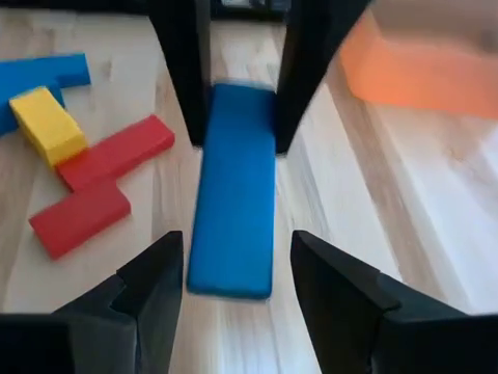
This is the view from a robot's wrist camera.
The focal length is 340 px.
lateral/vertical alignment correction for the yellow block seen at (50,128)
(in centimeters) Round it. Answer in JSON. Positive means right and up. -> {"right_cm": -12, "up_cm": 1}
How far away along the pointing direction is the yellow block seen at (50,128) from the gripper fingertips? (in centimeters) Round it. Answer in JSON. -> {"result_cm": 14}
Is the gripper pointing at the red block seen at (138,143) tightly enough, meaning within 3 centimeters? Answer in JSON. -> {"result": false}
